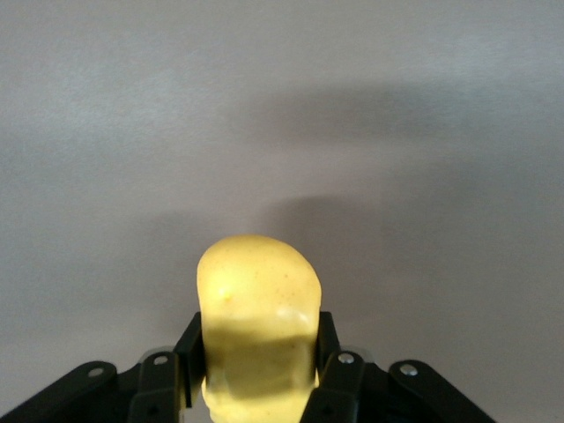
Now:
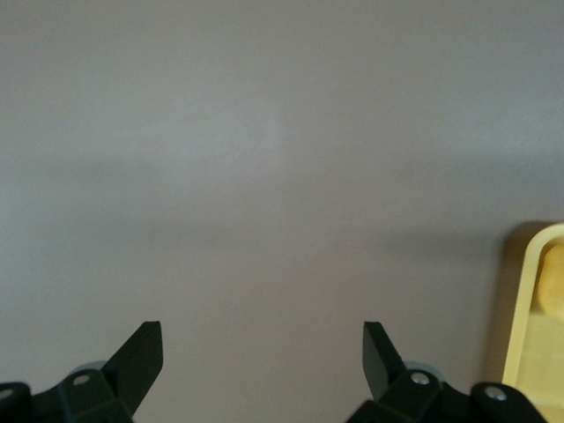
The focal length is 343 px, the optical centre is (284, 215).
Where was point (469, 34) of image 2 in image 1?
out of view
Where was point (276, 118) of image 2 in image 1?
out of view
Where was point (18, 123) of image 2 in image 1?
out of view
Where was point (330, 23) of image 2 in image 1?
out of view
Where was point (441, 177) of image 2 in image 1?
out of view
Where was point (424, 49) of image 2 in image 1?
out of view
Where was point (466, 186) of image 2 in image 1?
out of view
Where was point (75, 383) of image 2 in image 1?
on the gripper
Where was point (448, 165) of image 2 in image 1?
out of view
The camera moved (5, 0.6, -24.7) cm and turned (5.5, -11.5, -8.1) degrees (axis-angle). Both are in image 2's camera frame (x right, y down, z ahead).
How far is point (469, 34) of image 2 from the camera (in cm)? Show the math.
Match in image 1: out of view, so can't triangulate
Depth by eye ≈ 37.9 cm
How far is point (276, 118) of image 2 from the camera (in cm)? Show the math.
Match in image 1: out of view, so can't triangulate
Depth by eye ≈ 44.1 cm
